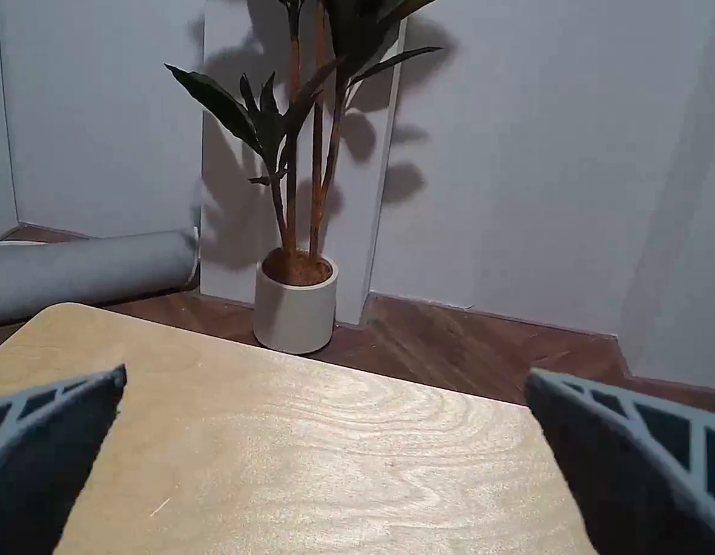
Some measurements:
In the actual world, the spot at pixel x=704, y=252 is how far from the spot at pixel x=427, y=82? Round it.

Around 0.9 m.

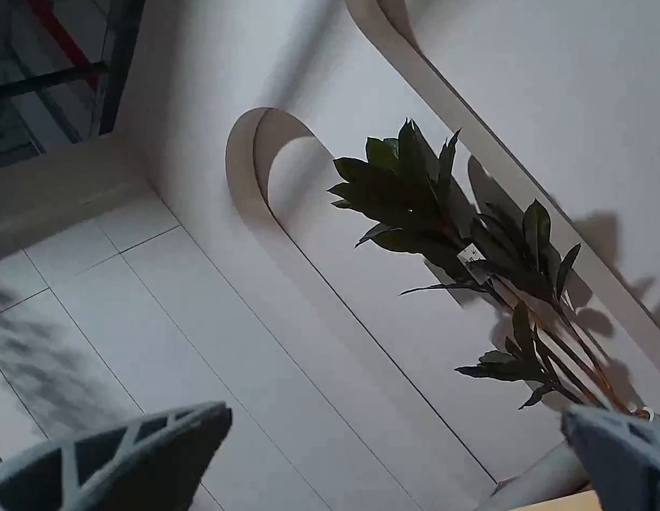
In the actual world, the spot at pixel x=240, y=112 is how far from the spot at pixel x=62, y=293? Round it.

Around 1.3 m.

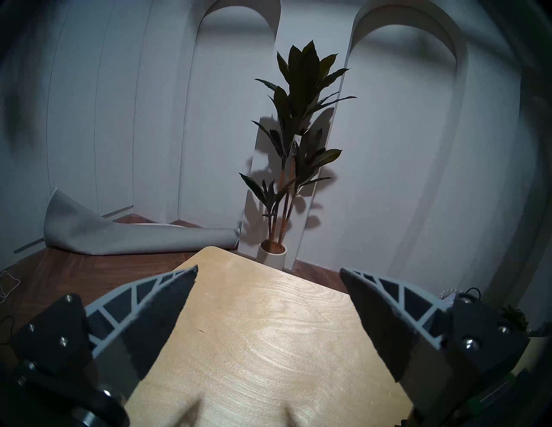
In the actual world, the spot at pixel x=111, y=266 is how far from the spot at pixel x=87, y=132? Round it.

Around 1.0 m.

